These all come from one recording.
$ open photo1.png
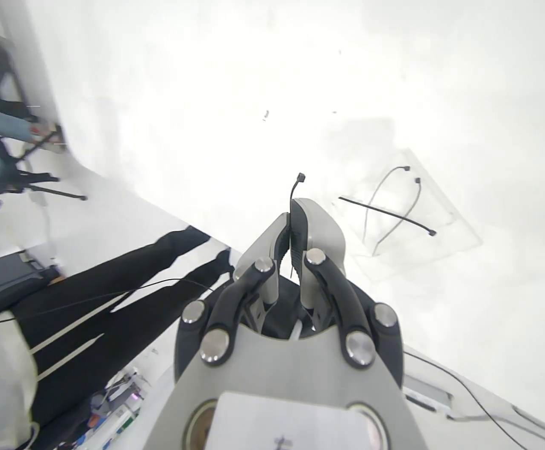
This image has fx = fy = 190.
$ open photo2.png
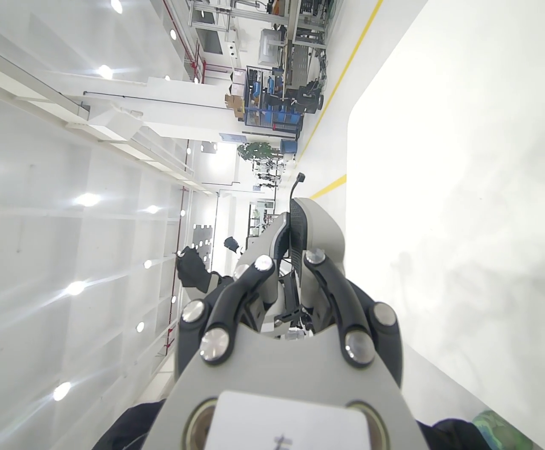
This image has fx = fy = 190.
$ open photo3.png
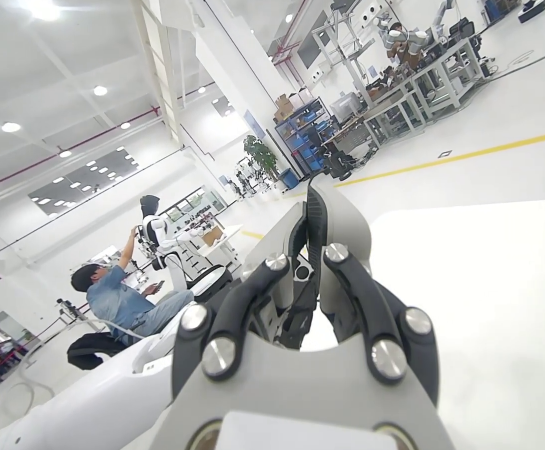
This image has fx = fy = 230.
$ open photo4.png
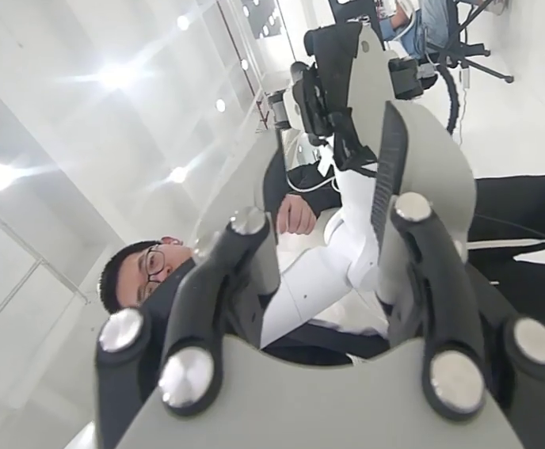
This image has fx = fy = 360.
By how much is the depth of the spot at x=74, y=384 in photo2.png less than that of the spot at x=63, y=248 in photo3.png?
244.5 centimetres

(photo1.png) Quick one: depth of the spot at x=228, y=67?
About 20.7 centimetres

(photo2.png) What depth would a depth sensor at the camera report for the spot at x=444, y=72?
About 28.8 centimetres

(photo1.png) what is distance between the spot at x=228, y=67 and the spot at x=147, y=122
About 17.5 centimetres

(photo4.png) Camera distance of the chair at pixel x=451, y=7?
About 191.4 centimetres

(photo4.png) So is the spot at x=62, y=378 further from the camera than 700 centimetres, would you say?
Nope

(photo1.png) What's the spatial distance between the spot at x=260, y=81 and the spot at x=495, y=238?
About 27.0 centimetres

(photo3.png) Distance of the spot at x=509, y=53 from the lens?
About 298.3 centimetres

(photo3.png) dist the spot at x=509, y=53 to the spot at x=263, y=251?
About 587.1 centimetres

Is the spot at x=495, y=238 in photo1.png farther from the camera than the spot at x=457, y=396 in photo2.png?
Nope

